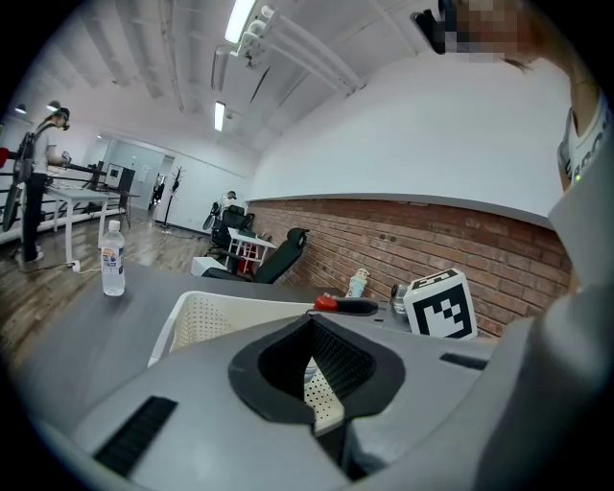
I'd like the distance from the camera to the surface at (344, 253). I need it in centimetres.
Around 105.5cm.
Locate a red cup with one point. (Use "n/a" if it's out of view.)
n/a
Where in the image do you see any basket wall, and how far from the camera (in centimetres)? (Use "n/a" if it's out of view.)
(206, 321), 24.5cm
